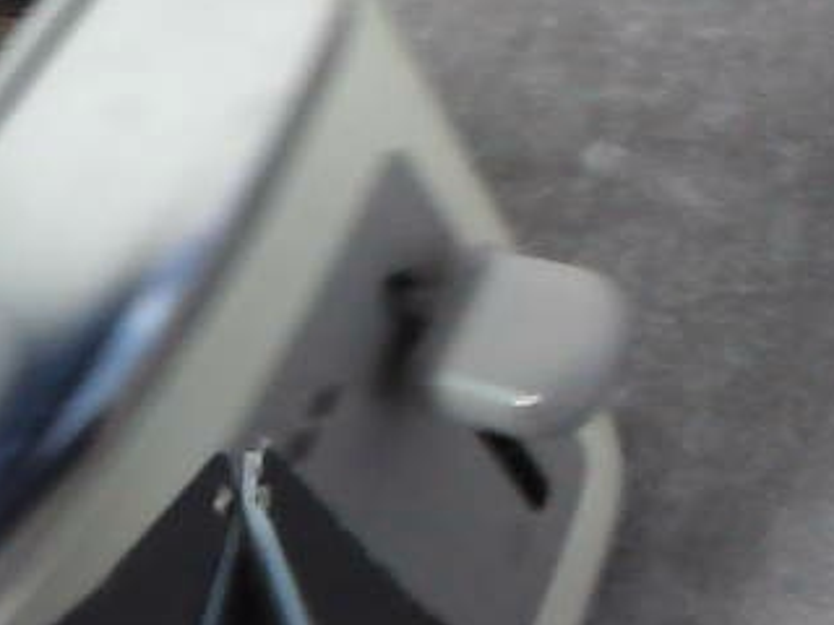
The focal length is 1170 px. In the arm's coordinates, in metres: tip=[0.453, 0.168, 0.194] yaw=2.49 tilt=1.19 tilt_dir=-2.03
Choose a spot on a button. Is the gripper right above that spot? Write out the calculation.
Button: pixel (525, 347)
Going straight down, the gripper lands: below the image
Error right in the image ≈ 0.027 m
Error up in the image ≈ 0.044 m
Image right, in the arm's axes = (cos(yaw), sin(yaw)) = (cos(2.49), sin(2.49)) = (-0.795, 0.606)
Image up, in the arm's axes = (-sin(yaw), cos(yaw)) = (-0.606, -0.795)
Move = error right × image right + error up × image up = 0.027 × (-0.795, 0.606) + 0.044 × (-0.606, -0.795) = (-0.048, -0.019) m
Target = tip + move = (0.453, 0.168) + (-0.048, -0.019) = (0.405, 0.149) m
Length of the move = √((-0.048)² + (-0.019)²) = 0.052 m
Lined up (within 0.02 m)? 0.052 ≥ 0.02, so no
